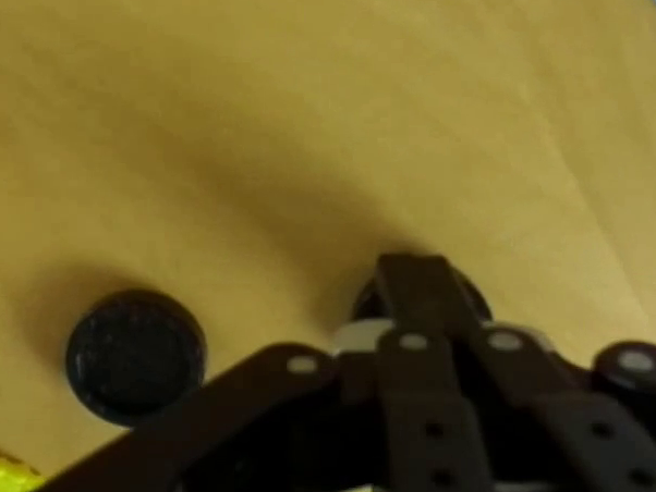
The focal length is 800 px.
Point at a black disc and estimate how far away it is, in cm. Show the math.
Location: (135, 348)
Opposite edges: (73, 391), (192, 318)
Apparent size = √((192 − 73)² + (391 − 318)²) = 140 px
Physical size ≈ 3.2 cm
Distance from the camera = focal length × physical size / apparent size = 800 × 3.2 / 140 = 18.3 cm
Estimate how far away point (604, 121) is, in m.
0.166
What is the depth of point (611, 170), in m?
0.168
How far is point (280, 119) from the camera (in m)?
0.168
